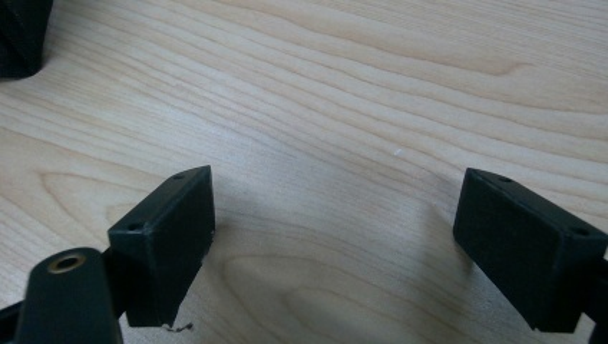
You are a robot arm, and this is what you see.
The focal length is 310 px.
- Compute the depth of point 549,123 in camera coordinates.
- 0.125 m.
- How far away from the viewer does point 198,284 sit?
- 0.099 m.
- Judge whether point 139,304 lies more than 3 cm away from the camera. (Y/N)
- Y.
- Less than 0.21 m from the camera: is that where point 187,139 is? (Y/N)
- Y.
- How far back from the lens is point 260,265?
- 0.101 m.
